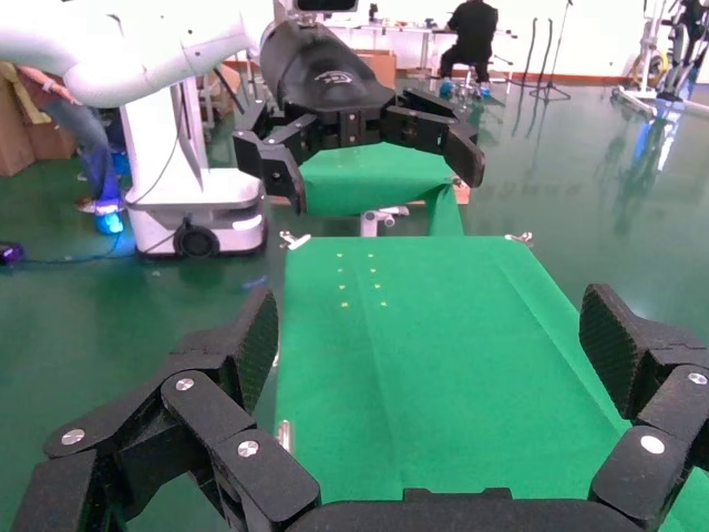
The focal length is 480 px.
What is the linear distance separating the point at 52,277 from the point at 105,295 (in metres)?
0.293

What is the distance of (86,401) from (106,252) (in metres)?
0.876

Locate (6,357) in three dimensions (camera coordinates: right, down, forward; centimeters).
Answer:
(-106.9, 28.3, 158.4)

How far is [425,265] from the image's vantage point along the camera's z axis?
104.8 cm

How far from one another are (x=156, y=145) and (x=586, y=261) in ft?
5.954

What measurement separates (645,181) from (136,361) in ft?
9.259

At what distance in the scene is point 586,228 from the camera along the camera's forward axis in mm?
2302

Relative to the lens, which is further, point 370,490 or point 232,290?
point 232,290

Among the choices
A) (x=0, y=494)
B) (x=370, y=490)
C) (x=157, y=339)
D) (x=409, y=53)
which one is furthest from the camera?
(x=409, y=53)

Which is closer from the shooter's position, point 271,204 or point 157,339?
point 157,339

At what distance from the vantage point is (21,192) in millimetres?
2687

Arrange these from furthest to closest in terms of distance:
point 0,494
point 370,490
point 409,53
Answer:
point 409,53, point 0,494, point 370,490

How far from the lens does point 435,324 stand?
0.871 m

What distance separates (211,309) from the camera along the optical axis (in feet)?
5.739

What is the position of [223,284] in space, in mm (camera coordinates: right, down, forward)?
(-489, 70, 1877)

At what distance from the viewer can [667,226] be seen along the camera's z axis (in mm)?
2285

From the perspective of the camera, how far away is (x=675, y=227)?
226.8 centimetres

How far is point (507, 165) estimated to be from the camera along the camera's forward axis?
300.9 cm

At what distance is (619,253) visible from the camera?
209.4cm

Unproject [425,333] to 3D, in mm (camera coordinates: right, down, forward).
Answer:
(128, 119, 846)

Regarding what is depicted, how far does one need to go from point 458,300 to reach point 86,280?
1.580 metres

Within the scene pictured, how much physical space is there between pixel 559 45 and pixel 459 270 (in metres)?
4.674

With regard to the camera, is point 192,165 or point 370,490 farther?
point 192,165
